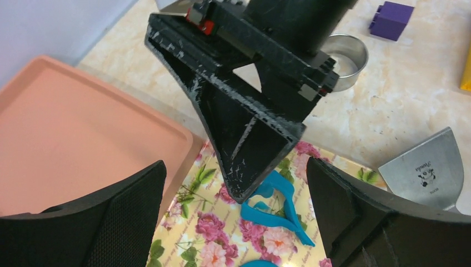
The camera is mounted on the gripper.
fingertips to the purple block along approach axis: 25.0 cm.
the purple block sideways correction: 20.9 cm to the right.
